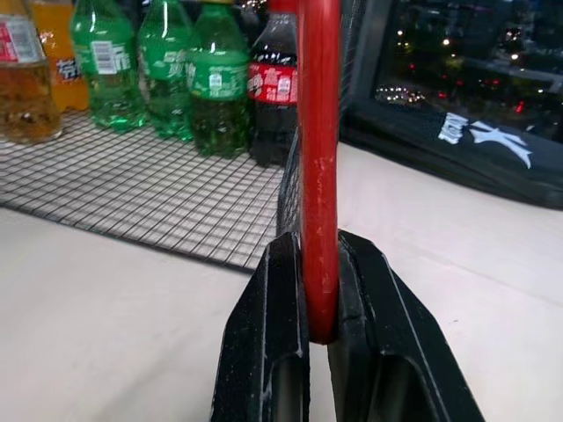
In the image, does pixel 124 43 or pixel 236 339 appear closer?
pixel 236 339

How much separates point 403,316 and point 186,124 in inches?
14.32

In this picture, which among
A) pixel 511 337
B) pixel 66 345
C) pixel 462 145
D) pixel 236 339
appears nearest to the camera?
pixel 236 339

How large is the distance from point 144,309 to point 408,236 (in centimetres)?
20.4

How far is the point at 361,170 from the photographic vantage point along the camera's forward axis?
39.0 cm

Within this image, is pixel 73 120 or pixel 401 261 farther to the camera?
pixel 73 120

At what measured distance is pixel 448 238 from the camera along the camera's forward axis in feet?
0.941

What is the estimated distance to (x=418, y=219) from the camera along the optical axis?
31.0 cm

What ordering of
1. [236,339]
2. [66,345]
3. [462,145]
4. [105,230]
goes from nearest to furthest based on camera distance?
1. [236,339]
2. [66,345]
3. [105,230]
4. [462,145]

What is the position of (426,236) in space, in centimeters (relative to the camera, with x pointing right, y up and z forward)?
(12.4, -2.1, 28.6)

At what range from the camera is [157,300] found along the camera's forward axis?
195mm

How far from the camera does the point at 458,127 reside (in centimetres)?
45.5

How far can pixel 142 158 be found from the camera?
350mm

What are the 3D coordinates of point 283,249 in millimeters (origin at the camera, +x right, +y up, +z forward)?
(2, -9, 83)

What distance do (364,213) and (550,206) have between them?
8.26 inches

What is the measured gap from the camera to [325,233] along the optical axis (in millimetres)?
68

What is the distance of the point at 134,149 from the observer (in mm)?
364

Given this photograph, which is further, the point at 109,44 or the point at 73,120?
the point at 73,120

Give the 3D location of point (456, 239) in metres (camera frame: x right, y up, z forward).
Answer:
(0.149, -0.024, 0.287)

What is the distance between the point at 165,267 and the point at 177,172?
0.137 meters

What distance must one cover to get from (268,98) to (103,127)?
200mm

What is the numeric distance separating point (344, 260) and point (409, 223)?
0.802ft

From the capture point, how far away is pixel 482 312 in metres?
0.216
